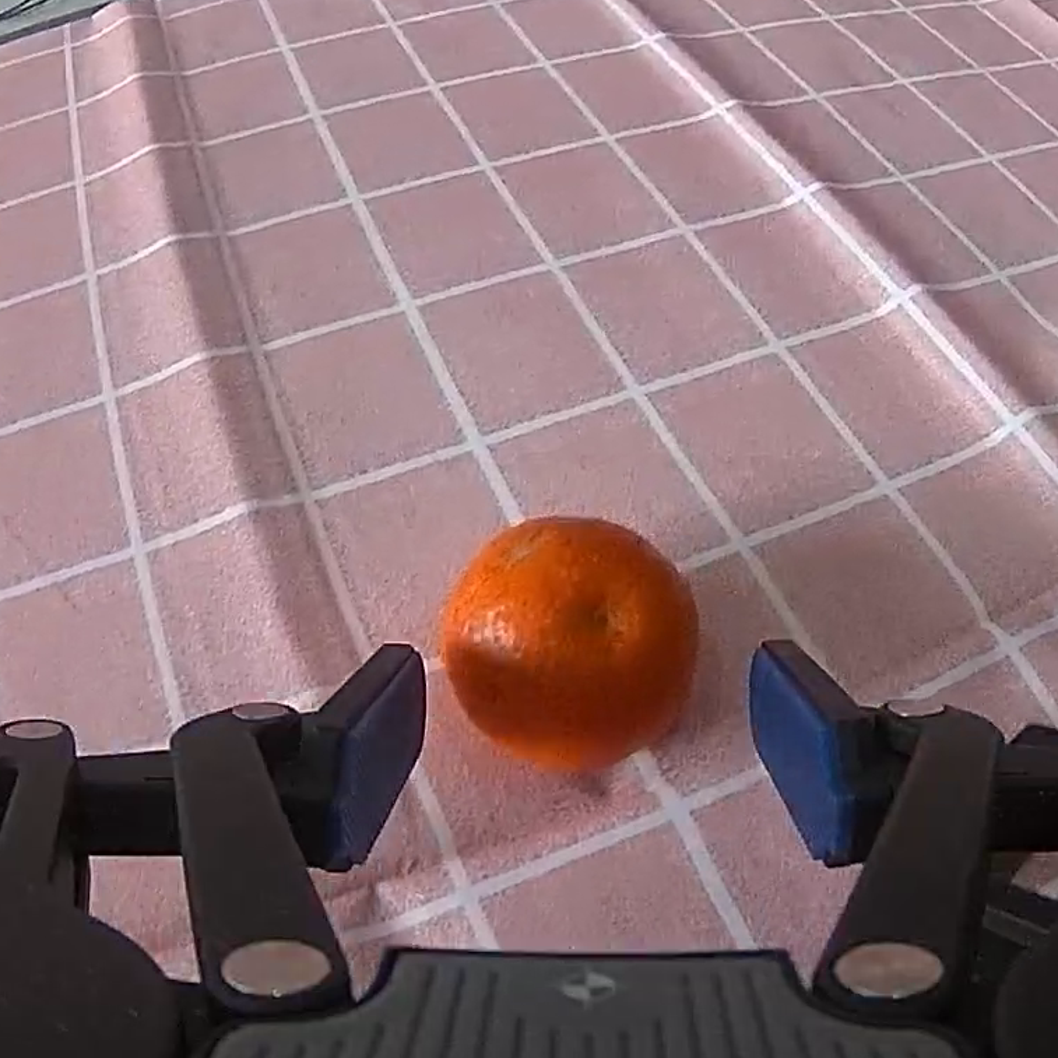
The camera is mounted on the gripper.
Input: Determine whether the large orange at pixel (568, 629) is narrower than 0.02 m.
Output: no
